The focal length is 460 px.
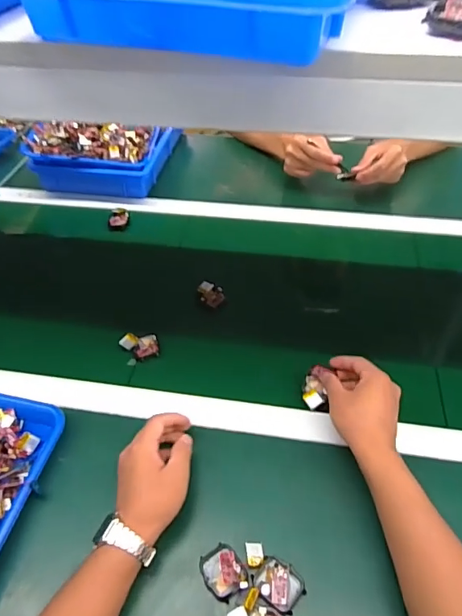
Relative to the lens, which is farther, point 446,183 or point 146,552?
point 446,183

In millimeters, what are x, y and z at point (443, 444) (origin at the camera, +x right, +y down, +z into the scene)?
(264, 169, 579)

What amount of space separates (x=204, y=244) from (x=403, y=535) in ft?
1.93

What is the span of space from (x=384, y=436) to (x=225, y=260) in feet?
1.56

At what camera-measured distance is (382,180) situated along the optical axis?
0.84m

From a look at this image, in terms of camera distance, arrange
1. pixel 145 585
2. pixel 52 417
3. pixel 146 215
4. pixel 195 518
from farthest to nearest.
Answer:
pixel 146 215 → pixel 52 417 → pixel 195 518 → pixel 145 585

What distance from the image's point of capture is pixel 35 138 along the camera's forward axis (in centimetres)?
86.9

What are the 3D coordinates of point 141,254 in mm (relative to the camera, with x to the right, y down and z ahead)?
(-170, -102, 871)

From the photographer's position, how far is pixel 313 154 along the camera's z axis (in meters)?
0.84

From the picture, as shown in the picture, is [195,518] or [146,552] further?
[195,518]

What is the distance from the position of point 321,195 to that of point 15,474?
29.76 inches

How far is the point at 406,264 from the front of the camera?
77.9 centimetres

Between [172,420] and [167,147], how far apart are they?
648 millimetres

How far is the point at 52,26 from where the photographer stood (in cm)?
29.7

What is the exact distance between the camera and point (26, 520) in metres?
0.48

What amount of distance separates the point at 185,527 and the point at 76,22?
45.7cm

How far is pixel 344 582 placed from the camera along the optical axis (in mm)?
444

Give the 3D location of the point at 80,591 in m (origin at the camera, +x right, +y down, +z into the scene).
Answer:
(-0.132, 0.248, 0.401)

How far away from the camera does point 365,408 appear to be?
19.41 inches

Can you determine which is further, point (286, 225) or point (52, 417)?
point (286, 225)

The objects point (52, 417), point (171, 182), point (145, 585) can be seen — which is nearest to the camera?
point (145, 585)

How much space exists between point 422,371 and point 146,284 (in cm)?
48.7

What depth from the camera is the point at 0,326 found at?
0.73 meters
